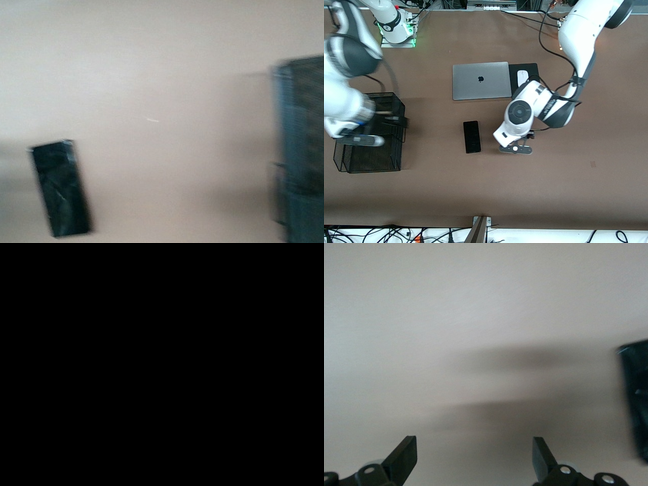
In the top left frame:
- How far away does the slim black phone located at (x=61, y=189) sit from the point where this was shot?
A: 127.7 centimetres B: 48.5 centimetres C: 78.7 centimetres D: 207.4 centimetres
- B: 48.5 centimetres
- What does the slim black phone located at (x=61, y=189) measure lengthwise?
A: 4.8 centimetres B: 15.6 centimetres C: 8.7 centimetres
- B: 15.6 centimetres
